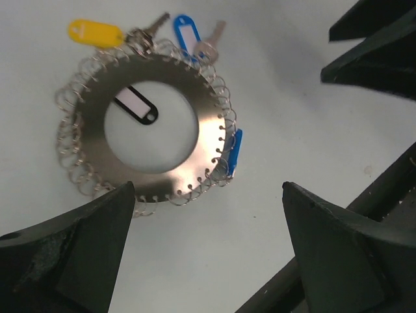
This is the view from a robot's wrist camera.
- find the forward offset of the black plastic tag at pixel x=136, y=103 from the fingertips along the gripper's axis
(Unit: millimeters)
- 111 millimeters
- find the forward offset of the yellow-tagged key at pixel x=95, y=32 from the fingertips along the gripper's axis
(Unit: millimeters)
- 156 millimeters
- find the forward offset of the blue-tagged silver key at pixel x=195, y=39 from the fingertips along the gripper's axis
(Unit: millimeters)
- 176 millimeters
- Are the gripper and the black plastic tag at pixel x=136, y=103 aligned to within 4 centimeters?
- Nope
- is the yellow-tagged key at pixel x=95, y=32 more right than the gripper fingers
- Nope
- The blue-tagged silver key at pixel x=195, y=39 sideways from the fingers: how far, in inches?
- 0.5 inches left
